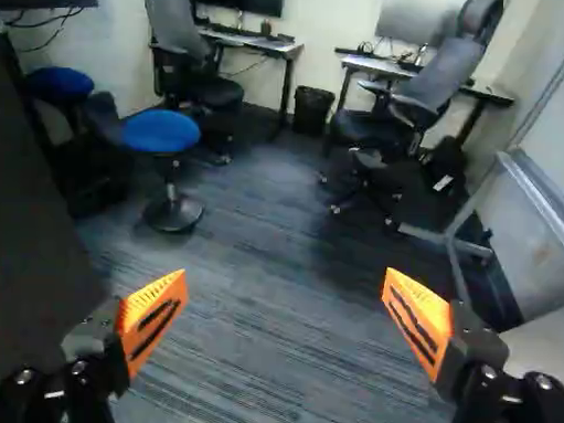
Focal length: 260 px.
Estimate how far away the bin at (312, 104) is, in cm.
232.9
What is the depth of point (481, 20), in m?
1.18
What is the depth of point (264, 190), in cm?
183.1
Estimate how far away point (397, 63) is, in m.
2.07
